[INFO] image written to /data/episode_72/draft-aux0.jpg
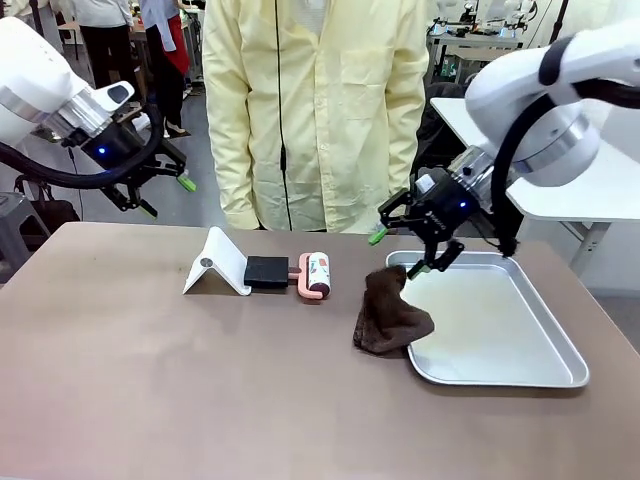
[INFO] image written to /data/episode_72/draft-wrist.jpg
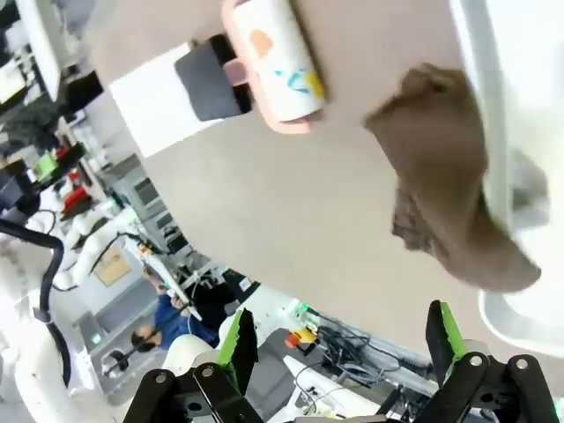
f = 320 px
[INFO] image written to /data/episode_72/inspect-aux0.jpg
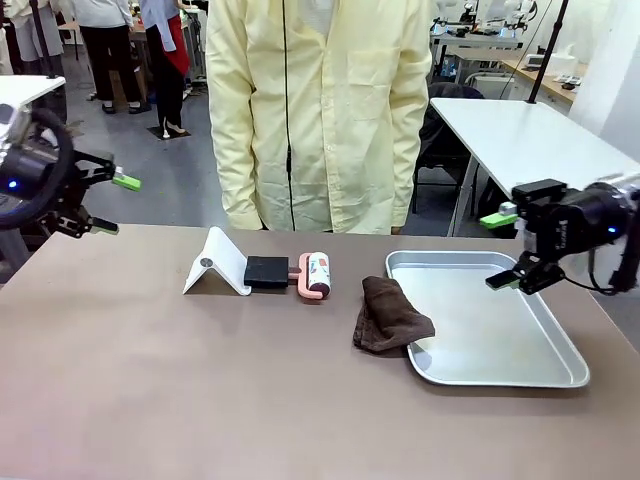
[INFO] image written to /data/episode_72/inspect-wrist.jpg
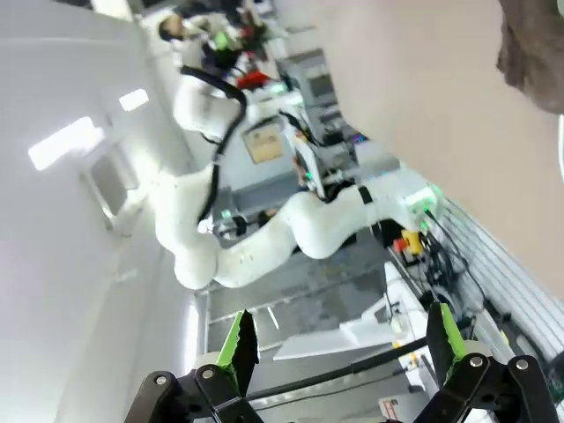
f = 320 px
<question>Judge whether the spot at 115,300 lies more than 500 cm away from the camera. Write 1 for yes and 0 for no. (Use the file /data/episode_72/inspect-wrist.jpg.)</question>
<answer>0</answer>
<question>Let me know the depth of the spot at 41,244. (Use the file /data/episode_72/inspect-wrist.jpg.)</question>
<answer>about 169.4 cm</answer>
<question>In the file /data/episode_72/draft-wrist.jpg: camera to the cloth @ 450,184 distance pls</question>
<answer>about 17.4 cm</answer>
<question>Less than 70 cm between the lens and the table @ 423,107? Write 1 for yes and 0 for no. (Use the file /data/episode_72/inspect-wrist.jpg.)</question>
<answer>1</answer>
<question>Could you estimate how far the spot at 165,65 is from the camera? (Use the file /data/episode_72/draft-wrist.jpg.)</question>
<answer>about 32.8 cm</answer>
